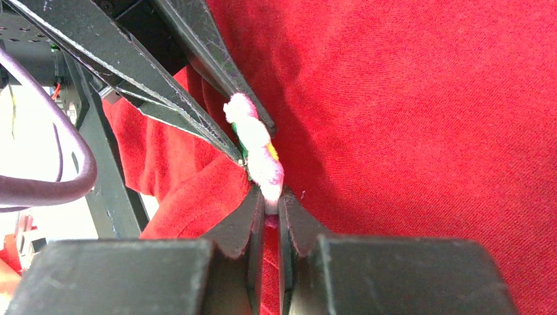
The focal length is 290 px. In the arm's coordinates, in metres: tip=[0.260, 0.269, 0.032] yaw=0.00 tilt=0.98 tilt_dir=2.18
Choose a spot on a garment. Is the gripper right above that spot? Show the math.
Garment: at (404, 86)
Spot straight below the gripper: (292, 186)
Offset right in the image ≈ 0.060 m
Offset up in the image ≈ 0.051 m
Image right, in the arm's axes = (cos(yaw), sin(yaw)) = (cos(0.00), sin(0.00)) = (1.000, 0.000)
Image up, in the arm's axes = (-sin(yaw), cos(yaw)) = (0.000, 1.000)
Move = offset right × image right + offset up × image up = 0.060 × (1.000, 0.000) + 0.051 × (0.000, 1.000) = (0.060, 0.051) m
New position = tip + move = (0.260, 0.269) + (0.060, 0.051) = (0.320, 0.320) m
Distance to move = √(0.060² + 0.051²) = 0.079 m
Lined up (within 0.02 m)? 0.079 ≥ 0.02, so no
